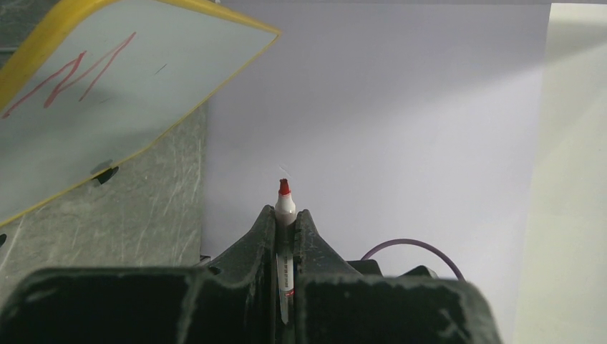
After a vertical flip of this frame, where would the whiteboard at (x=150, y=54) appear: right or left?
[a] right
[b] left
[b]
After flipping this image so top swaps with bottom, is the whiteboard at (x=150, y=54) on the right or left?
[a] left
[b] right
[a]
